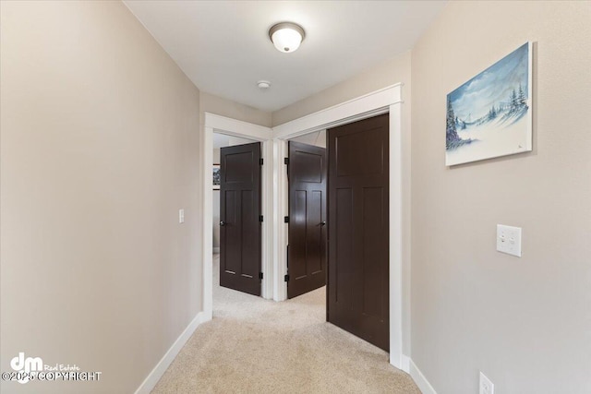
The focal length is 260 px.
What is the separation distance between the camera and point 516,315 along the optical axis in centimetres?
104

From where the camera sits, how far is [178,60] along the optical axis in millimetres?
2127

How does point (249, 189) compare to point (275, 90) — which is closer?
point (275, 90)

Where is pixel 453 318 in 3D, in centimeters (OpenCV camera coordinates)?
(88, 68, 144)

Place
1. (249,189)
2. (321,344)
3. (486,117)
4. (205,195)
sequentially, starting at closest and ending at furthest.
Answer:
(486,117) < (321,344) < (205,195) < (249,189)

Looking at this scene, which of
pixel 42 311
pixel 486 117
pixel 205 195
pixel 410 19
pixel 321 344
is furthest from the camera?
pixel 205 195

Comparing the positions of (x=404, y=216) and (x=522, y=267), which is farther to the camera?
(x=404, y=216)

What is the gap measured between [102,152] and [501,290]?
199 cm

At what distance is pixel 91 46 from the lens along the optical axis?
4.09 feet

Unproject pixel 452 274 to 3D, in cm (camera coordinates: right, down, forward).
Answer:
(89, 44, 146)

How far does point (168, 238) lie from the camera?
2.07 m

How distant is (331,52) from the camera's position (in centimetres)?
201

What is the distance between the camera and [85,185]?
47.6 inches

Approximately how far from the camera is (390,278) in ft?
6.91

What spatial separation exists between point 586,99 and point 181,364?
2734mm

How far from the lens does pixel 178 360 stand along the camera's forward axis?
2100mm

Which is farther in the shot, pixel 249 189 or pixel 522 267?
pixel 249 189

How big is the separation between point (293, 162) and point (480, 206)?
2.42m

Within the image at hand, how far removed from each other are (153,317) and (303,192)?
226cm

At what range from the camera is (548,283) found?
35.9 inches

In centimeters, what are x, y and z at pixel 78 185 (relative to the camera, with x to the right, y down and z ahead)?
(-98, -5, 117)

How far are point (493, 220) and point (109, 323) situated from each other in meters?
1.97

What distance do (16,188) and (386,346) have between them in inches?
100
